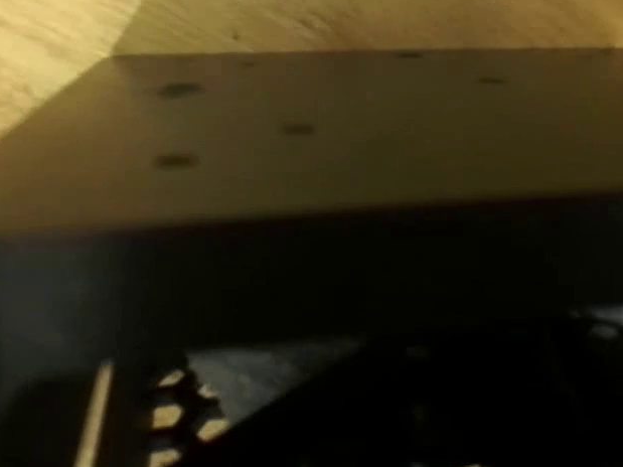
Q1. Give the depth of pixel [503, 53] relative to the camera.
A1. 175mm

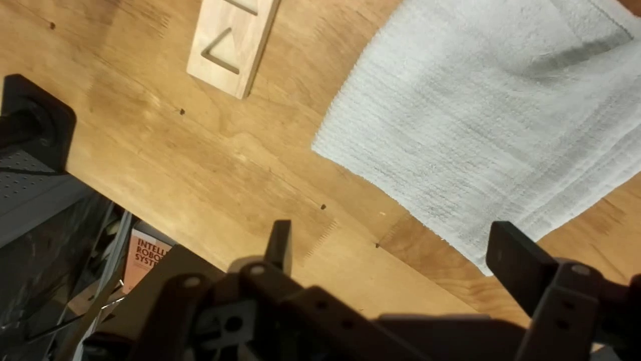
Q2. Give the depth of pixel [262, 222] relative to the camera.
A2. 389mm

